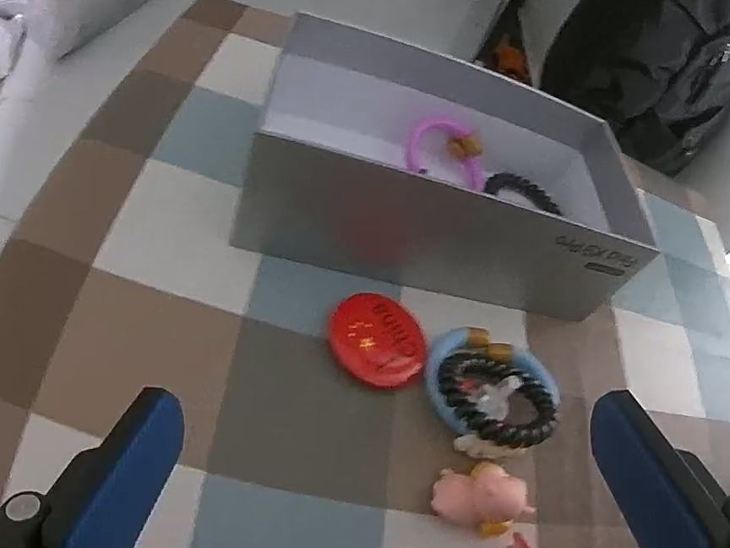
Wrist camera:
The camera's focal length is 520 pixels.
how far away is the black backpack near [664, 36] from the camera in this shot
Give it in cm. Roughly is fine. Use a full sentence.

The distance from the camera to the black backpack near [664, 36] is 45 cm.

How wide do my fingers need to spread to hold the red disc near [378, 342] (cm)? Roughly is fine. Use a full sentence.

The red disc near [378, 342] is approximately 4 cm in width.

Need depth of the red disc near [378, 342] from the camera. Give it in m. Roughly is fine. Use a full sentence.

Along the camera's viewing axis, the red disc near [378, 342] is 0.20 m out.

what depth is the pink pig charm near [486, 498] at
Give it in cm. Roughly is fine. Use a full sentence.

The distance between the lens and the pink pig charm near [486, 498] is 16 cm.

